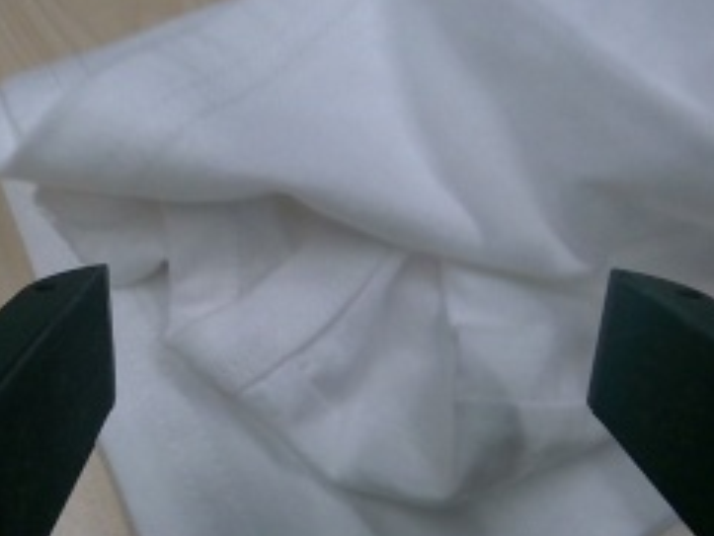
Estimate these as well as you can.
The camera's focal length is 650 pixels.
Is pixel (x=472, y=525) more than 30 cm from where the picture was taken? (yes/no)
Answer:
no
Measure how much further back pixel (x=330, y=528) is relative to pixel (x=659, y=353). Round it. Use a full sentence.
Answer:
The extra depth of pixel (x=330, y=528) over pixel (x=659, y=353) is 4 cm.
Please report the distance between the lens and pixel (x=244, y=336). Round it. Use a full sentence.
Answer:
Pixel (x=244, y=336) has a depth from the camera of 14 cm.
At what distance from the camera does pixel (x=294, y=362) appear? Round it. Use a full sentence.
Answer:
The range from the camera to pixel (x=294, y=362) is 14 cm.
How far away does pixel (x=265, y=362) sit from the point where this was shot? Round it. Use a full sentence.
Answer:
In camera coordinates, pixel (x=265, y=362) has a depth of 14 cm.
distance from camera to pixel (x=531, y=398)? Round it. Use a full sentence.
Answer:
The scene depth at pixel (x=531, y=398) is 13 cm.
